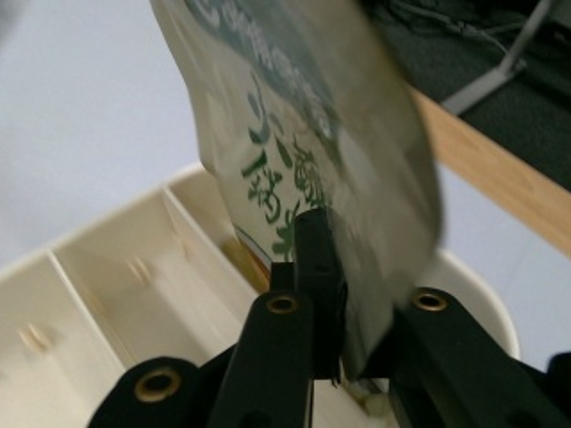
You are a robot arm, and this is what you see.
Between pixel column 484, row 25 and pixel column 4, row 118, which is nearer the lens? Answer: Pixel column 4, row 118
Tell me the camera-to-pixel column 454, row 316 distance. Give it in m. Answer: 0.065m
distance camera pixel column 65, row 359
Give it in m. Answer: 0.176m
